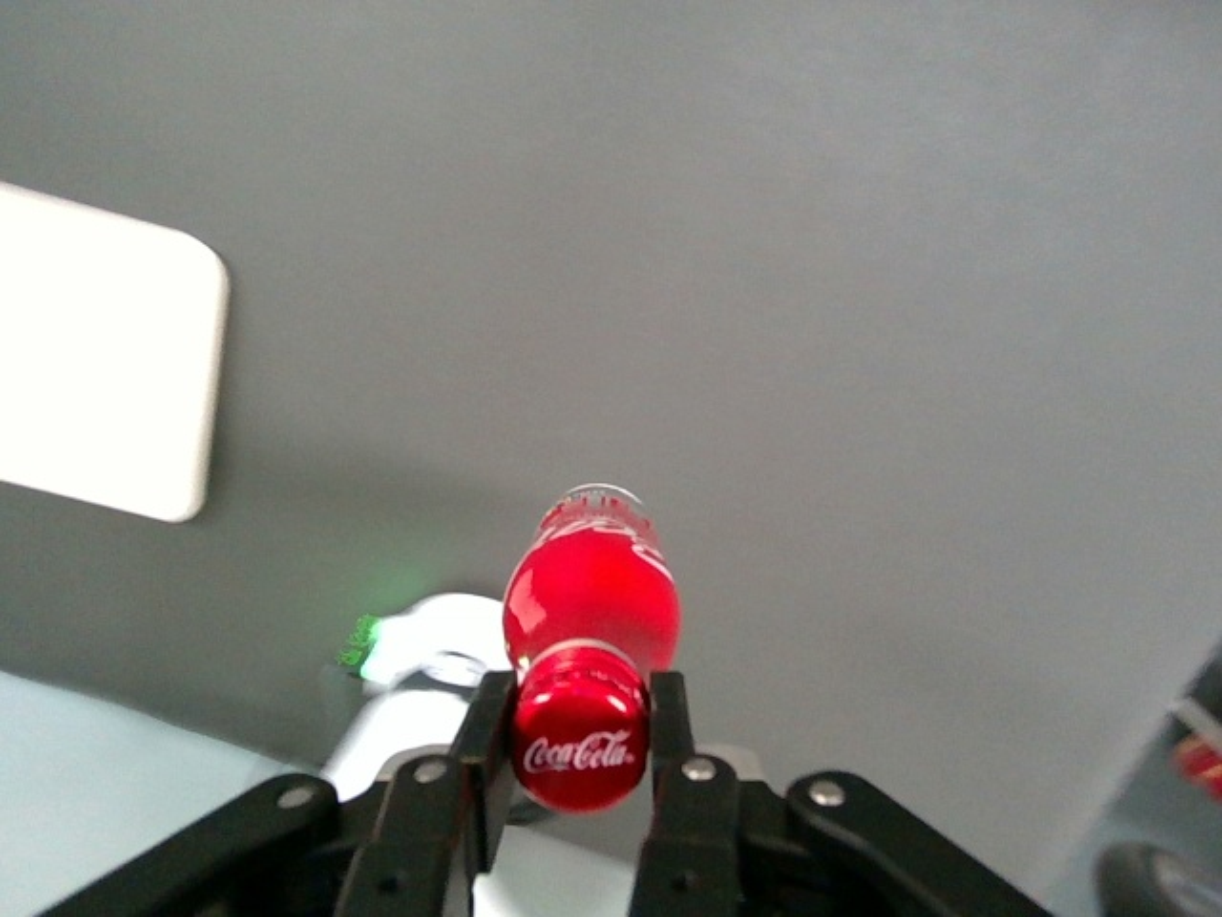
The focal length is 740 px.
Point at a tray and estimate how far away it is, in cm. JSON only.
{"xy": [96, 365], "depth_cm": 67.2}
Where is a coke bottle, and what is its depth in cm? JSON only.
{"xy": [589, 608], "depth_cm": 18.2}
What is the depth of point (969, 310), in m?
0.63
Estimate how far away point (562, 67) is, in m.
0.59
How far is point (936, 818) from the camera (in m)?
0.78
